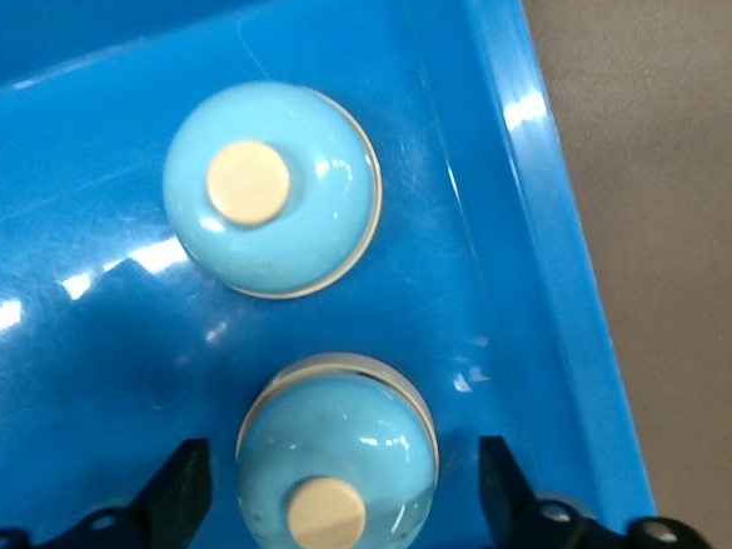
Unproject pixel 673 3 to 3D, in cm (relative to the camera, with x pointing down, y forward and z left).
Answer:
(-8.6, 14.9, -9.7)

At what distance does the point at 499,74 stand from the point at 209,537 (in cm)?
17.4

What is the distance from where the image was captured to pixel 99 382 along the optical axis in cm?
16.5

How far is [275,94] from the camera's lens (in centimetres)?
12.5

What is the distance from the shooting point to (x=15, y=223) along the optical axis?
0.161 m

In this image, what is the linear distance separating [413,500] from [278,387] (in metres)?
0.050

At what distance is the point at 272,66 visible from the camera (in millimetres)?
153

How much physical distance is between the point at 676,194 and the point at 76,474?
0.223 meters

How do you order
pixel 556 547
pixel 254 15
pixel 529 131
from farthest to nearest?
1. pixel 254 15
2. pixel 529 131
3. pixel 556 547

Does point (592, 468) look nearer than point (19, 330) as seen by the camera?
Yes

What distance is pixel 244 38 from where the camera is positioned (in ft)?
0.501

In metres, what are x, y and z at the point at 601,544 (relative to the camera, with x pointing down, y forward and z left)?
(0.057, 0.101, -0.050)

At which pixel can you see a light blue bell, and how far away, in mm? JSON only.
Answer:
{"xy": [334, 439], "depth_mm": 125}

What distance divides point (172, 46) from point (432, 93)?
8.4cm

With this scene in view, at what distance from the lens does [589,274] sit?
4.89 inches

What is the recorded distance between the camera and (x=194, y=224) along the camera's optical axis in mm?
123

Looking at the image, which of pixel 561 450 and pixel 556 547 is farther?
pixel 561 450

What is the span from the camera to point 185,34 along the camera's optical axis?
0.153m
